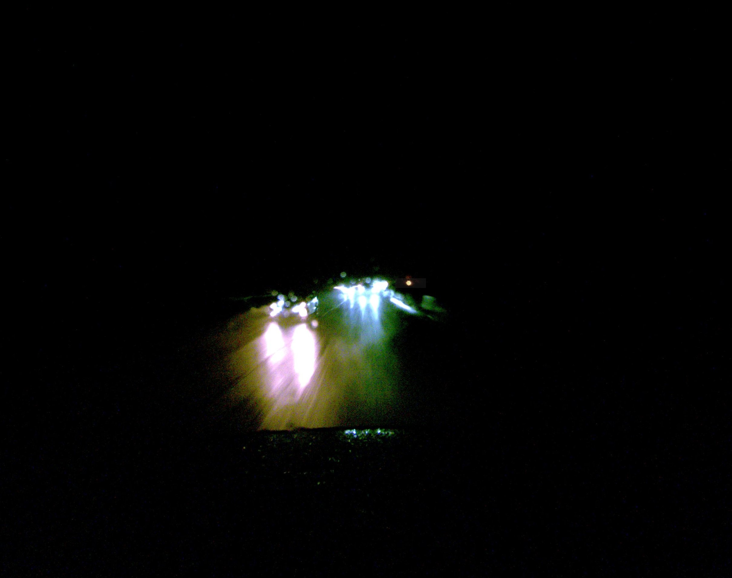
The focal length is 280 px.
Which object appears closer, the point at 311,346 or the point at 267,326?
the point at 311,346

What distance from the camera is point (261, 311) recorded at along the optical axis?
61.9 feet

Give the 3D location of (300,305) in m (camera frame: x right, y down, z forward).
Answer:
(-2.98, 0.73, 12.49)

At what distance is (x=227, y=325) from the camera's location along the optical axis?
500 inches

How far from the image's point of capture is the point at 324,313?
16.5 meters

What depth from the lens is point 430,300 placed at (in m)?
12.8

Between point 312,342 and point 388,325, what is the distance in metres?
3.95

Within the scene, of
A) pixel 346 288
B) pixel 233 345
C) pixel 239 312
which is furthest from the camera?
pixel 346 288

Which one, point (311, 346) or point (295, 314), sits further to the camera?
point (295, 314)

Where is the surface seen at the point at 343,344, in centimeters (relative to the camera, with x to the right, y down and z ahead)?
(-64, 156, 774)

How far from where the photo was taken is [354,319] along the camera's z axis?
13.3 meters

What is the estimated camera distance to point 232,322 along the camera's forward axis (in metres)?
13.6

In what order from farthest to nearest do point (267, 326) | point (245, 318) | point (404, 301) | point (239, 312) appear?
point (404, 301) > point (239, 312) > point (245, 318) > point (267, 326)

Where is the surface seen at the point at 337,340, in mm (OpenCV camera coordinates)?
(-879, 1570, 8372)

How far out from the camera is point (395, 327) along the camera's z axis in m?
10.6

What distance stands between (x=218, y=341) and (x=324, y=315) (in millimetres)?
6901

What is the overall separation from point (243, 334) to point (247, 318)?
5.67 m

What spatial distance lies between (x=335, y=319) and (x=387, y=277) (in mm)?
9551

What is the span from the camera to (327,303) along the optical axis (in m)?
24.9

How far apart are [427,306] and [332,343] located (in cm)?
645

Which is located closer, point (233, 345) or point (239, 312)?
point (233, 345)

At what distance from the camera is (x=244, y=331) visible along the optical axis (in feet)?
34.5

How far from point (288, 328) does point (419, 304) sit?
729 cm
